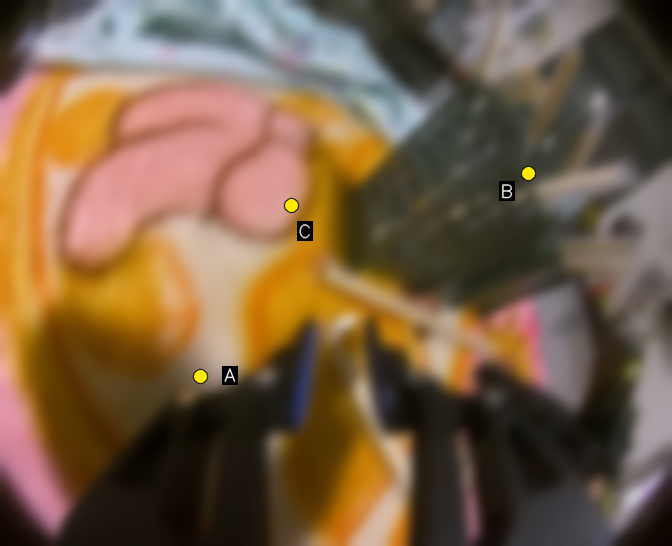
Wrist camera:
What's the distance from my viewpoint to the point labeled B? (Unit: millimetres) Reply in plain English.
The estimated depth of the point labeled B from the camera is 159 millimetres.
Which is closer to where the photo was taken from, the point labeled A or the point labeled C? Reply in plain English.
Between the point labeled A and the point labeled C, the one closer to the camera is the point labeled A.
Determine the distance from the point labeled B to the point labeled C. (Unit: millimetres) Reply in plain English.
Between the point labeled B and the point labeled C, the distance is 189 millimetres.
